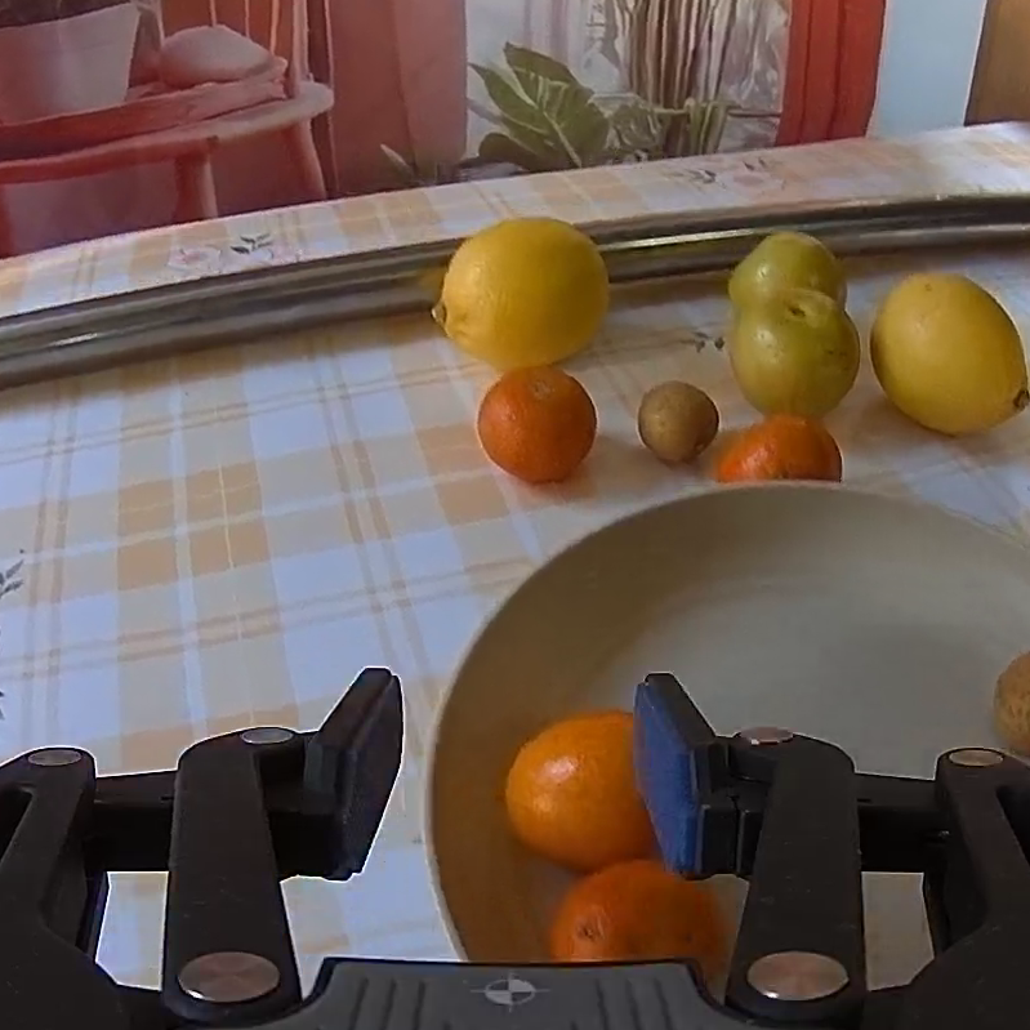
Comparing the cream plate and the small brown fruit at (676, 415), the smaller distance from the camera belongs to the cream plate.
A gripper closing on the orange at (533, 410) needs an opening of about 4 cm.
The distance between the lens and the orange at (533, 410) is 30 cm.
